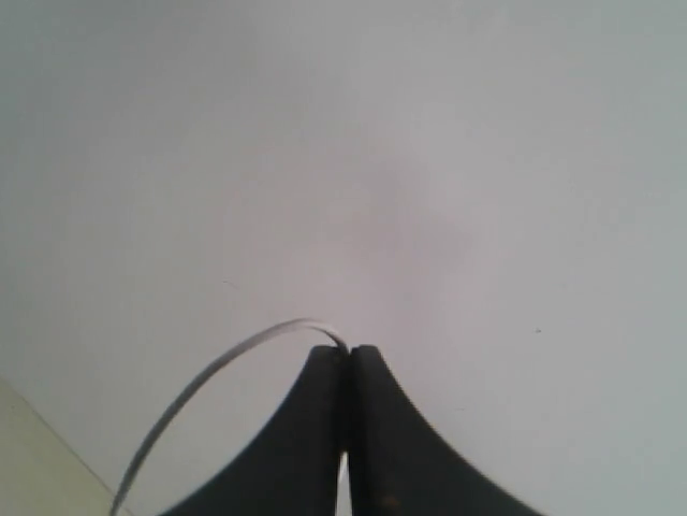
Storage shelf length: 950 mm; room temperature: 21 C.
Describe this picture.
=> Dark gripper fingers point up from the bottom edge, with a thin, pale, curved strand arching to the left from near their tips against a plain light grey background.
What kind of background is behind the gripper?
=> The background is a plain, pale surface with a few small dark specks.
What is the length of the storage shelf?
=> The storage shelf is 950 mm long.
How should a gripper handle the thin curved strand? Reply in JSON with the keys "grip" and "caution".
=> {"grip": "pinch it gently between the fingertips", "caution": "move slowly and avoid pulling or kinking it"}
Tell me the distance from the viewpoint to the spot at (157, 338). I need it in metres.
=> 0.693 m
